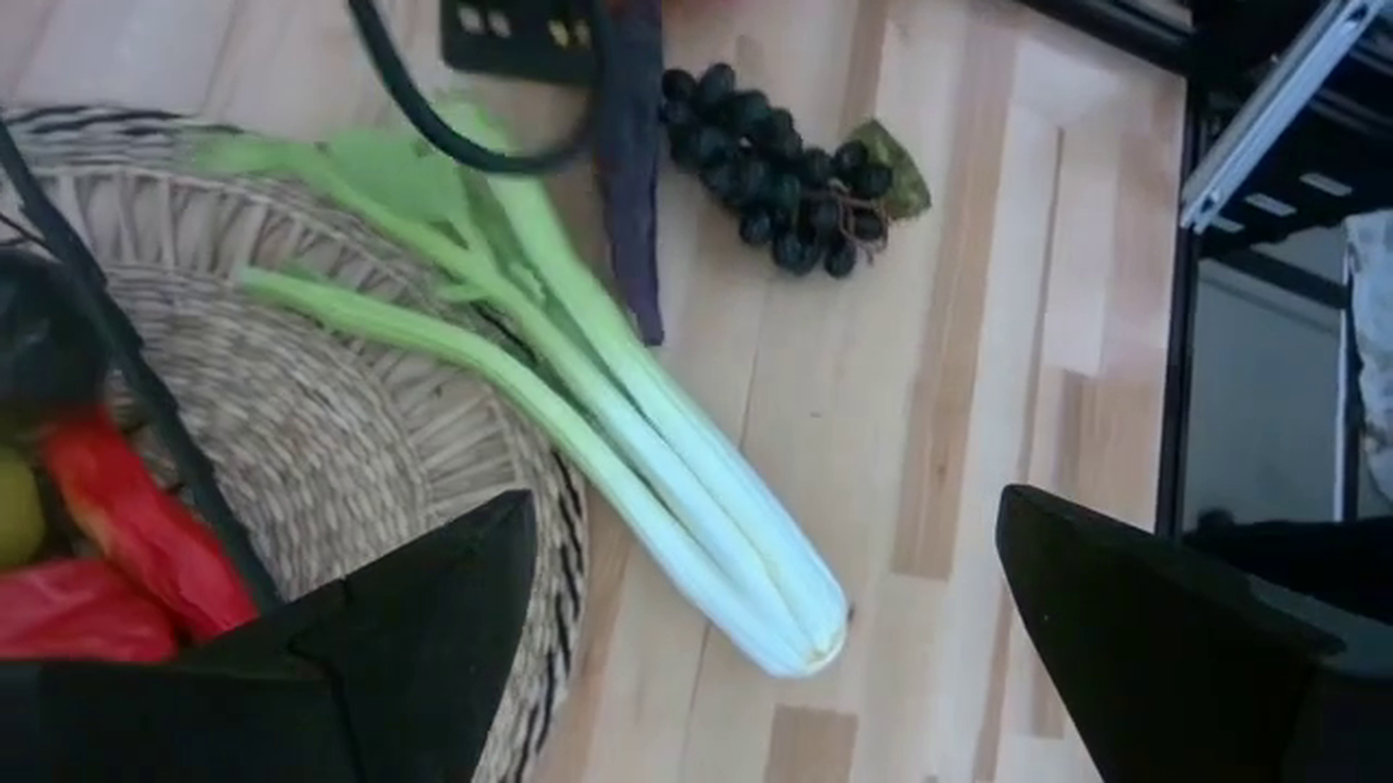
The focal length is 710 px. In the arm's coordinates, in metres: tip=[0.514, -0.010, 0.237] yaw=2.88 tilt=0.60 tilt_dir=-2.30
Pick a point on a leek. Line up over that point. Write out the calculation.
Leek: pixel (651, 470)
Where the gripper would land: (579, 526)
Gap right in the picture ≈ 0.028 m
Gap up in the picture ≈ 0.024 m
Picture right, in the arm's axes = (cos(yaw), sin(yaw)) = (cos(2.88), sin(2.88)) = (-0.966, 0.259)
Picture up, in the arm's axes = (-sin(yaw), cos(yaw)) = (-0.259, -0.966)
Move = gap right × picture right + gap up × picture up = 0.028 × (-0.966, 0.259) + 0.024 × (-0.259, -0.966) = (-0.033, -0.016) m
New position = tip + move = (0.514, -0.010) + (-0.033, -0.016) = (0.481, -0.026) m
Length of the move = √((-0.033)² + (-0.016)²) = 0.037 m
Lined up before moving (within 0.02 m)? 0.037 ≥ 0.02, so no
